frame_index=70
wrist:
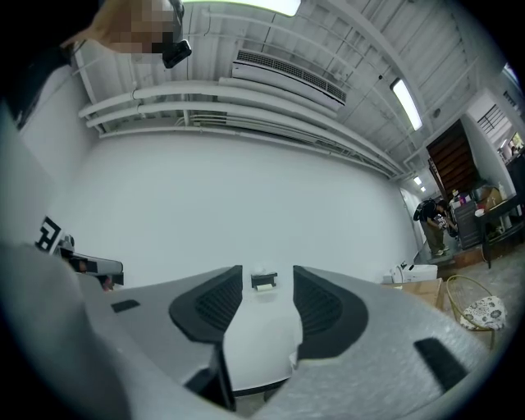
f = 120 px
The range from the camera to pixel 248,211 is 1017 mm.
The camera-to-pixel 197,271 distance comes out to 731 mm.
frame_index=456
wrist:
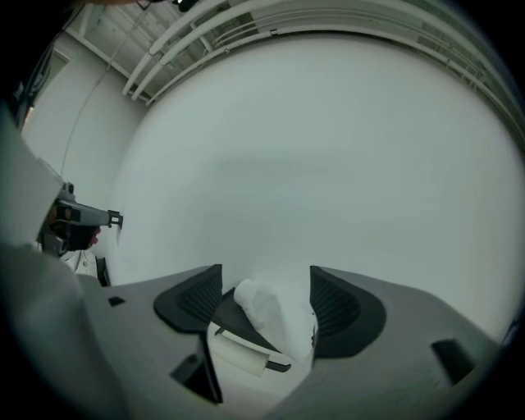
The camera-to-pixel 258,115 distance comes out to 312 mm.
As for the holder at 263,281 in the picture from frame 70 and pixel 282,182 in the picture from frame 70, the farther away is pixel 282,182 in the picture from frame 70.
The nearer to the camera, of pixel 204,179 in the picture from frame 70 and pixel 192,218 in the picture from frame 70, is pixel 192,218 in the picture from frame 70.
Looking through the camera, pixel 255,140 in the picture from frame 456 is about 291 mm away.
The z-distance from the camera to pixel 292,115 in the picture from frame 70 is 1205 mm.
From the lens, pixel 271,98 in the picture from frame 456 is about 315 mm away.
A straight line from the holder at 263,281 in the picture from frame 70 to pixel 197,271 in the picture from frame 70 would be 459 mm long.
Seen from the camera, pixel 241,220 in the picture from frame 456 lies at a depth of 258 mm.
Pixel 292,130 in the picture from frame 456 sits 263 mm from the camera.
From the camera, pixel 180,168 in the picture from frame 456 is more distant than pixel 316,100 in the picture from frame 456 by 117 mm.
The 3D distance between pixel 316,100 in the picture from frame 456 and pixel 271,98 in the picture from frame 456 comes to 141 mm.
